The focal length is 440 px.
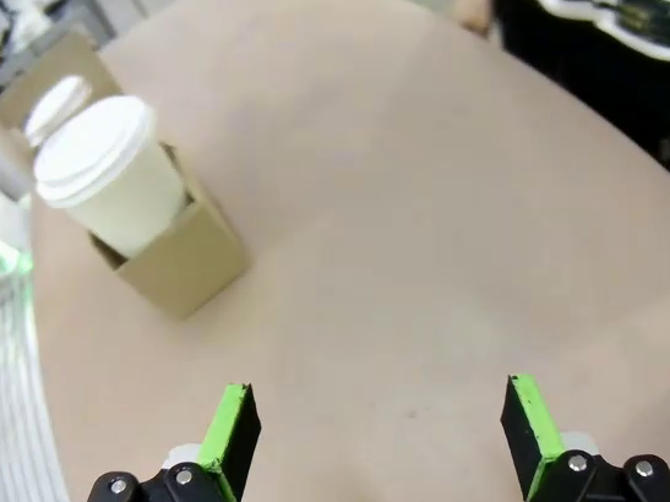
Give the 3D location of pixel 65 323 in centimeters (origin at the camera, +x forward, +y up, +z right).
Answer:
(40.5, -7.2, -28.4)

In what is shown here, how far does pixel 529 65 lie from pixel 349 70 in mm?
215

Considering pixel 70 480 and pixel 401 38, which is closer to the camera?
pixel 70 480

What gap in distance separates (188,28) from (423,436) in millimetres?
726

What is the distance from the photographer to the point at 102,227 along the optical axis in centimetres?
26.6

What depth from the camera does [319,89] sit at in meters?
0.479

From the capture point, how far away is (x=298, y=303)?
1.131ft

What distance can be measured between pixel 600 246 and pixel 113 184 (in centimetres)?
34.4

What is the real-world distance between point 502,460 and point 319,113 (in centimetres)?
37.1

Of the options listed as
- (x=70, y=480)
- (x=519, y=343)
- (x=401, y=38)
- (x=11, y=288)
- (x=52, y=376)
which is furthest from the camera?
(x=11, y=288)

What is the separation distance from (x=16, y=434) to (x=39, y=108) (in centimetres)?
51.4

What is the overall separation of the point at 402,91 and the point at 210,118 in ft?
0.751

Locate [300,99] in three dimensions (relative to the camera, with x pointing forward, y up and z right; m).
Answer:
(0.478, 0.169, -0.039)

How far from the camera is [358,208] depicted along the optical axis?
37.7 centimetres

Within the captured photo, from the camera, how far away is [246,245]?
388mm

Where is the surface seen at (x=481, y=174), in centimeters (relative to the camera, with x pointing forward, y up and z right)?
(36.4, 6.7, 12.5)

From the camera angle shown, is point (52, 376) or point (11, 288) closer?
point (52, 376)

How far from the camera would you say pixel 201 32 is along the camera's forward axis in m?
0.657

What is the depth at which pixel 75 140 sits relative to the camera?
0.243 metres

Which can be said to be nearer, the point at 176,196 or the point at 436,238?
the point at 176,196

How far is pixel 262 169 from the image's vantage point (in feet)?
1.423

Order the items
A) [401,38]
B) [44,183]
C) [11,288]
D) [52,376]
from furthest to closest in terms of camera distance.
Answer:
1. [11,288]
2. [401,38]
3. [52,376]
4. [44,183]

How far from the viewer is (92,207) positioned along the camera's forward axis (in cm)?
24.7
